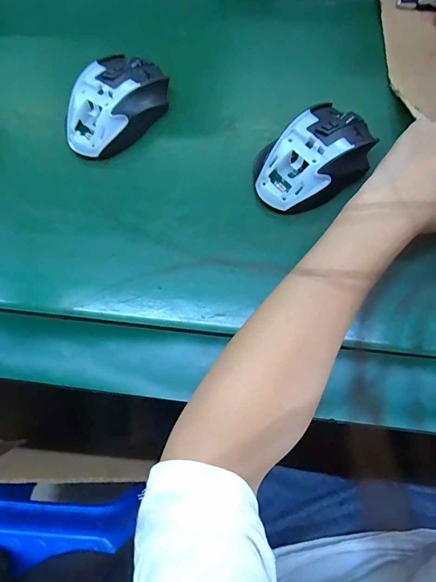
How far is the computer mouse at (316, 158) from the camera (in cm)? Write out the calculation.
Edges: (258, 199), (364, 121)
Physical size ≈ 11.4 cm
Apparent size = √((364 - 258)² + (199 - 121)²) = 132 px
Focal length ≈ 370 px
Depth = focal length × physical size / apparent size = 370 × 11.4 / 132 = 32.0 cm
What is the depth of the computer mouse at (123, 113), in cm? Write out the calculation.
Edges: (112, 55), (112, 157)
Physical size ≈ 9.6 cm
Apparent size = 157 - 55 = 102 px
Depth = focal length × physical size / apparent size = 370 × 9.6 / 102 = 34.8 cm
